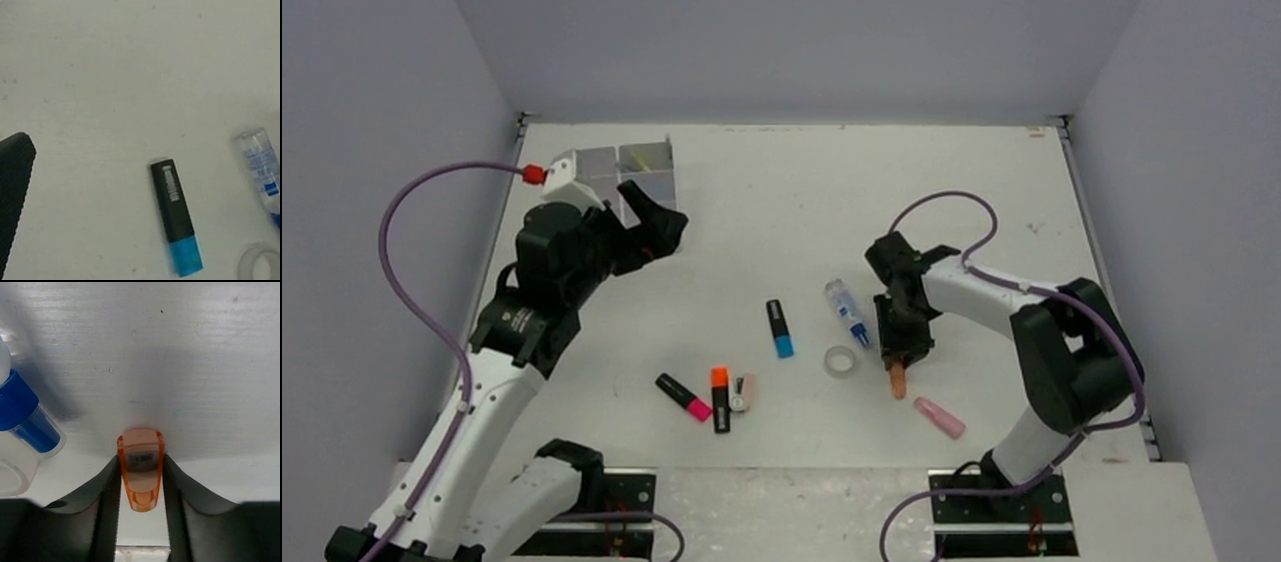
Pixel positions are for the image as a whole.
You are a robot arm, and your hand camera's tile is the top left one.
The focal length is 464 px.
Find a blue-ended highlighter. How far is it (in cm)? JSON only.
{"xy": [178, 215], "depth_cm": 42.5}
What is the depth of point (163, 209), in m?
0.426
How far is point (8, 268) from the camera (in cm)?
35.0
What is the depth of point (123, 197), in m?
0.415
